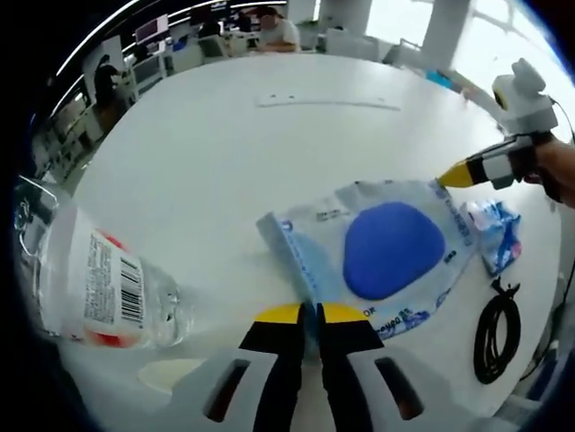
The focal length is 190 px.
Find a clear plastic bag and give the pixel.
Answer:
[395, 256]

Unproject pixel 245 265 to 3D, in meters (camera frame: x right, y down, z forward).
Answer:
(-0.047, 0.033, 0.140)

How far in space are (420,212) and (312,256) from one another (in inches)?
4.62

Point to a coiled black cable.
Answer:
(497, 335)

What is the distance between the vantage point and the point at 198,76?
0.403 m

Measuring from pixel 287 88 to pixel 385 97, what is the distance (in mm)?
229

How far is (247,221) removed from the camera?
15.9cm

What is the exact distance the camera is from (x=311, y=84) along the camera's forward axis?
13.41 inches

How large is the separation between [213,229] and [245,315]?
0.258 feet

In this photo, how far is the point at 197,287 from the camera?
0.414 ft

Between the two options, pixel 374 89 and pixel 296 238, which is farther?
pixel 374 89

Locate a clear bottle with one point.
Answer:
(99, 288)

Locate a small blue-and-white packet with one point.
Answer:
(499,232)

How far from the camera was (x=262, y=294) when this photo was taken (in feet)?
0.426

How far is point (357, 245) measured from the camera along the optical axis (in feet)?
0.470

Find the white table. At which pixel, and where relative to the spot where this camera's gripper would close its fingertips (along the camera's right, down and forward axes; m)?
(270, 153), offset (-0.038, -0.129, 0.081)

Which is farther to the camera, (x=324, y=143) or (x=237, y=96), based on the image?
(x=237, y=96)

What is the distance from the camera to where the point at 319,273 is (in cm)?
13.3

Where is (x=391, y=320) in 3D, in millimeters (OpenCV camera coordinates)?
(63, 72, 117)

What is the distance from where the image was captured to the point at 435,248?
14.7 centimetres

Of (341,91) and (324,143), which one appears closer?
(324,143)
